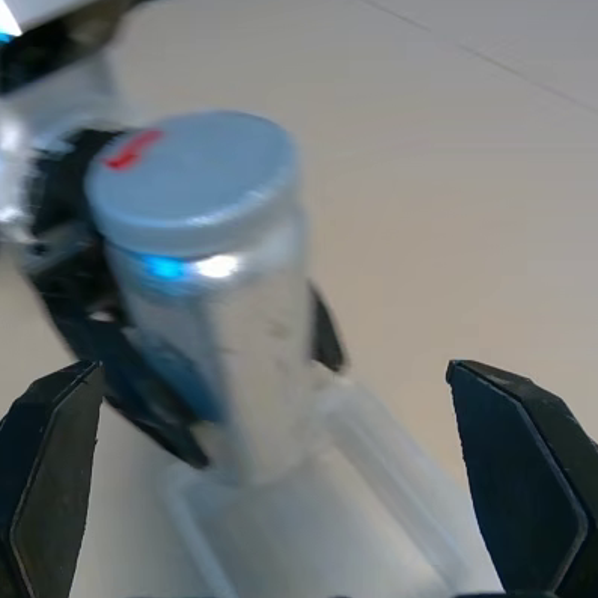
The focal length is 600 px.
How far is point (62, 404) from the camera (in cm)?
10.2
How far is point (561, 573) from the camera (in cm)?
7.9
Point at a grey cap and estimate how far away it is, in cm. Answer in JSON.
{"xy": [186, 186], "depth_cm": 13.4}
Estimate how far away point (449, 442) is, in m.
0.281
